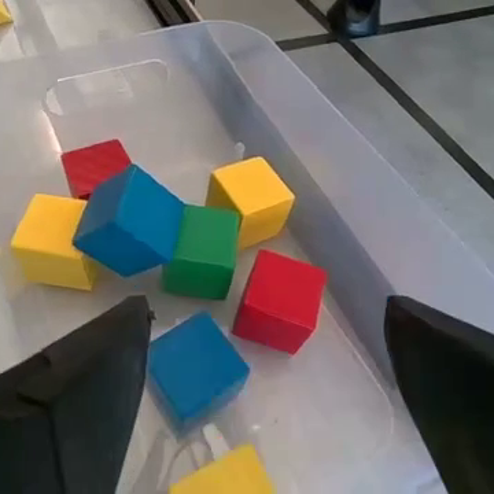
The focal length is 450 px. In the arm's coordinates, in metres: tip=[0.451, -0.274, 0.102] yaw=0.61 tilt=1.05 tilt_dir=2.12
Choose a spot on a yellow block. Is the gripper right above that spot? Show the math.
Yellow block: pixel (55, 265)
Spot straight below the gripper: (221, 436)
Offset right in the image ≈ -0.074 m
Offset up in the image ≈ 0.058 m
Image right, in the arm's axes = (cos(yaw), sin(yaw)) = (cos(0.61), sin(0.61)) = (0.820, 0.573)
Image up, in the arm's axes = (-sin(yaw), cos(yaw)) = (-0.573, 0.820)
Move = offset right * image right + offset up * image up = -0.074 * (0.820, 0.573) + 0.058 * (-0.573, 0.820) = (-0.094, 0.005) m
Target = tip + move = (0.451, -0.274) + (-0.094, 0.005) = (0.357, -0.269) m
Length of the move = sqrt((-0.094)^2 + 0.005^2) = 0.094 m
Lined up (within 0.02 m)? 0.094 >= 0.02, so no
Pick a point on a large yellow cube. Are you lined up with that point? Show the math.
Large yellow cube: pixel (247, 190)
Spot straight below the gripper: (221, 436)
Offset right in the image ≈ 0.007 m
Offset up in the image ≈ 0.100 m
Image right, in the arm's axes = (cos(yaw), sin(yaw)) = (cos(0.61), sin(0.61)) = (0.820, 0.573)
Image up, in the arm's axes = (-sin(yaw), cos(yaw)) = (-0.573, 0.820)
Move = offset right * image right + offset up * image up = 0.007 * (0.820, 0.573) + 0.100 * (-0.573, 0.820) = (-0.052, 0.086) m
Target = tip + move = (0.451, -0.274) + (-0.052, 0.086) = (0.399, -0.188) m
Length of the move = sqrt((-0.052)^2 + 0.086^2) = 0.100 m
Lined up (within 0.02 m)? 0.100 >= 0.02, so no
